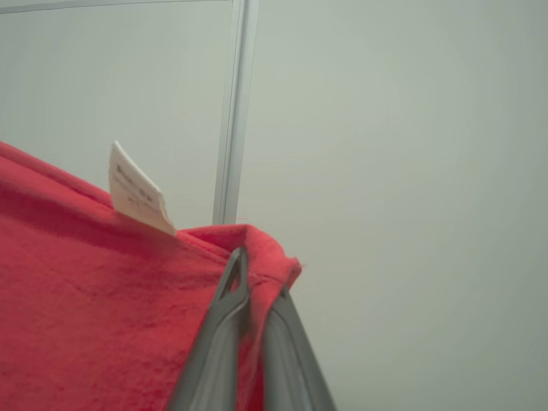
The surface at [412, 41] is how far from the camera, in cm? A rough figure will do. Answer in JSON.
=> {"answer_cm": 64}
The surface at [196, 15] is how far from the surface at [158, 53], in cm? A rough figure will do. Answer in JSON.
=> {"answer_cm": 13}
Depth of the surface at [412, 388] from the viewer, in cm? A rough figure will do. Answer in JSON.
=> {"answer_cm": 63}
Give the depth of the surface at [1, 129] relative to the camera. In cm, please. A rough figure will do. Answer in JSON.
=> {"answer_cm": 79}
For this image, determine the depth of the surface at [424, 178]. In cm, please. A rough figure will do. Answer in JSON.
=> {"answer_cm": 64}
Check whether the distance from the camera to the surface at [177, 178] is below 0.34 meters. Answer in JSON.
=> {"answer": false}
